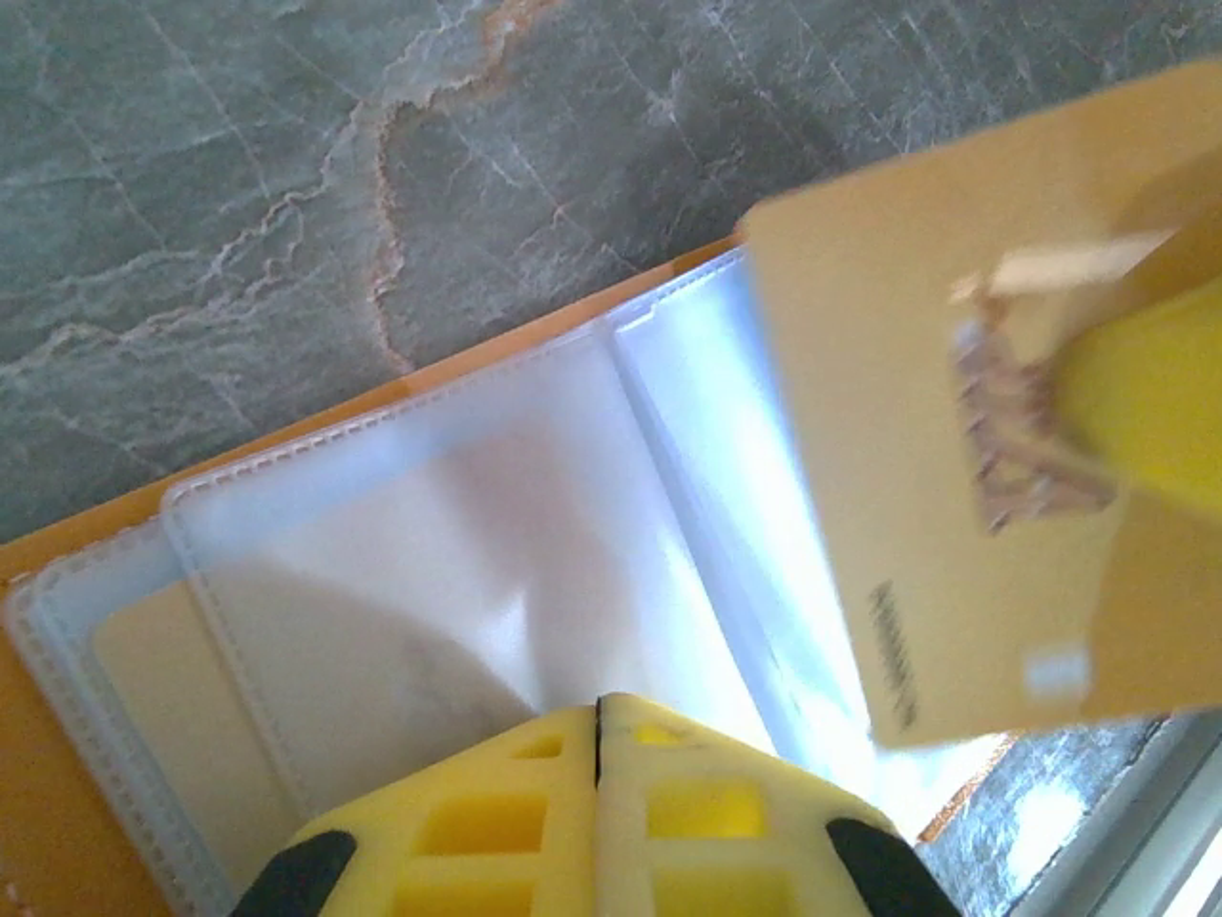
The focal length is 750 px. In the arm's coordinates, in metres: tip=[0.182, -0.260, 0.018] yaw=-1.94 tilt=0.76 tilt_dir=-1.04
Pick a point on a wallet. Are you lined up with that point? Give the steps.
Wallet: at (480, 554)
Going straight down, the gripper lands at: (576, 723)
Error right in the picture ≈ -0.015 m
Error up in the picture ≈ 0.023 m
Picture right, in the arm's axes = (cos(yaw), sin(yaw)) = (cos(-1.94), sin(-1.94)) = (-0.361, -0.933)
Picture up, in the arm's axes = (-sin(yaw), cos(yaw)) = (0.933, -0.361)
Move = error right × picture right + error up × picture up = -0.015 × (-0.361, -0.933) + 0.023 × (0.933, -0.361) = (0.027, 0.006) m
Target = tip + move = (0.182, -0.260) + (0.027, 0.006) = (0.209, -0.254) m
Length of the move = √(0.027² + 0.006²) = 0.028 m
Lined up (within 0.02 m)? 0.028 ≥ 0.02, so no
